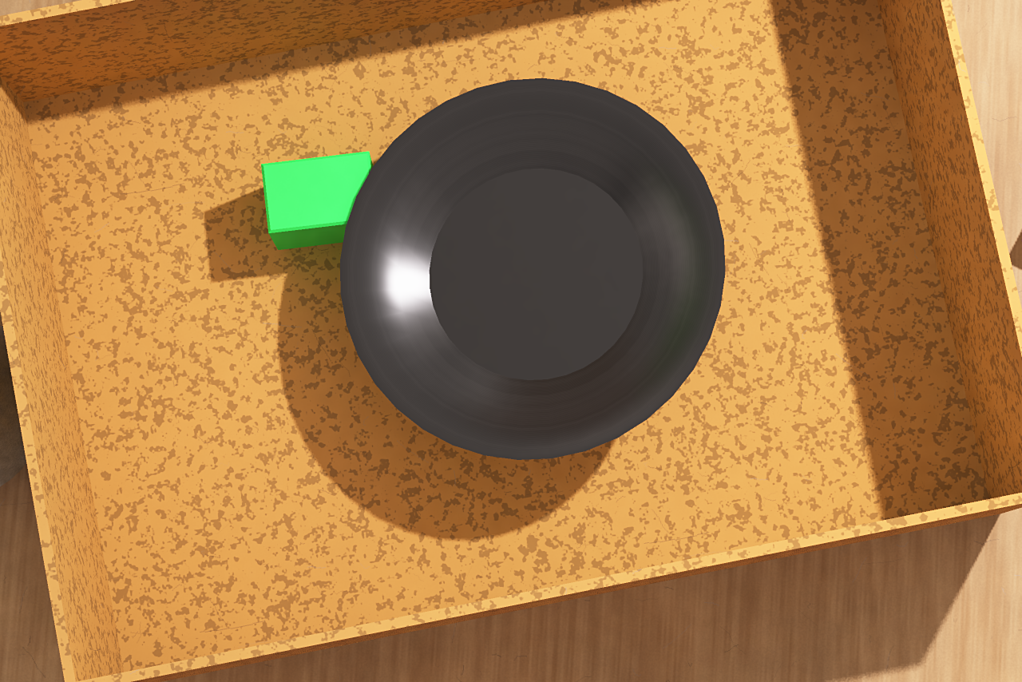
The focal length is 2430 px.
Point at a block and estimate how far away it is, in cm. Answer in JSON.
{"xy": [312, 197], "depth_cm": 100.2}
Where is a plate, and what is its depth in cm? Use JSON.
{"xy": [532, 268], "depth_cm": 99.8}
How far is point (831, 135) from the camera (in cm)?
105.0
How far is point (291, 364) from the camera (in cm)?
103.7
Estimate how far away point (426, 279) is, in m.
1.00
